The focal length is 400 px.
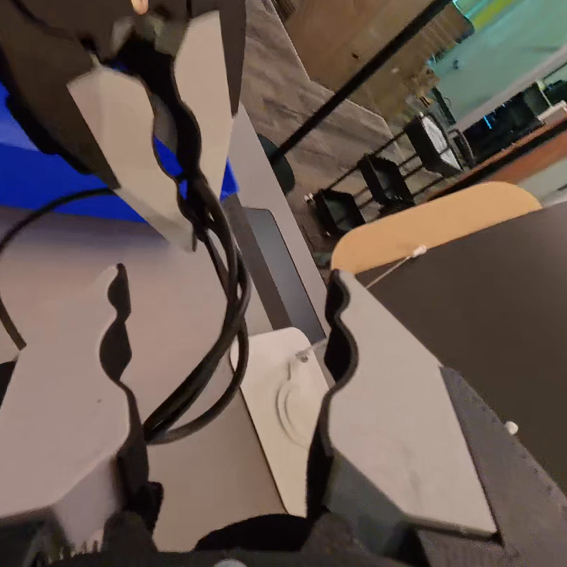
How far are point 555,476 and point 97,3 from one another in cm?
48.9

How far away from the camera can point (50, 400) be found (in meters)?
0.07

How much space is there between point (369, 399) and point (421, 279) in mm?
383

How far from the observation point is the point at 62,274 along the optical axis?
38.0 cm

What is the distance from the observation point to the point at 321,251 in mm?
2270

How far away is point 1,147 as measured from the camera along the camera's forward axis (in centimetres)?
29.4

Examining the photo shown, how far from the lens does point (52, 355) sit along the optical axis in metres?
0.08

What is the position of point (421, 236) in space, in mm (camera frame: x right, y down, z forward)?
(143, -47, 462)

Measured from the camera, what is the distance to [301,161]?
8.580ft

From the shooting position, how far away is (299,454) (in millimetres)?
498

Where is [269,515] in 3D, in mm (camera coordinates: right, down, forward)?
(-18, 247, 411)

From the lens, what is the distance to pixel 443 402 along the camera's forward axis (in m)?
0.08

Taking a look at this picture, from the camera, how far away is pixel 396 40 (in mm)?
1703

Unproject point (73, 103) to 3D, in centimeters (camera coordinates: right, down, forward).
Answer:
(-7.0, -5.9, 12.9)
